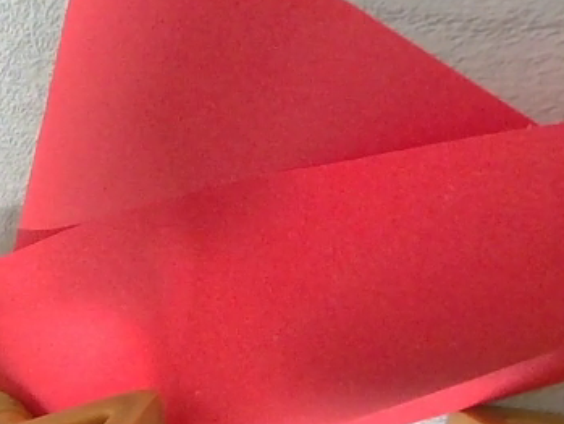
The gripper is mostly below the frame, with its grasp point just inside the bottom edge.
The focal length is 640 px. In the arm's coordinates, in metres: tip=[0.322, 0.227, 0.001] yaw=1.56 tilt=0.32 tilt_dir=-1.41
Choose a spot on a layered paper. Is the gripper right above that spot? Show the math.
Layered paper: at (336, 272)
Spot straight below the gripper: (320, 418)
Offset right in the picture ≈ 0.004 m
Offset up in the picture ≈ 0.029 m
Picture right, in the arm's axes = (cos(yaw), sin(yaw)) = (cos(1.56), sin(1.56)) = (0.011, 1.000)
Picture up, in the arm's axes = (-sin(yaw), cos(yaw)) = (-1.000, 0.011)
Move = offset right × picture right + offset up × picture up = 0.004 × (0.011, 1.000) + 0.029 × (-1.000, 0.011) = (-0.029, 0.004) m
Goal = tip + move = (0.322, 0.227) + (-0.029, 0.004) = (0.293, 0.231) m
Distance to move = √((-0.029)² + 0.004²) = 0.029 m
Lined up (within 0.02 m)? 0.029 ≥ 0.02, so no
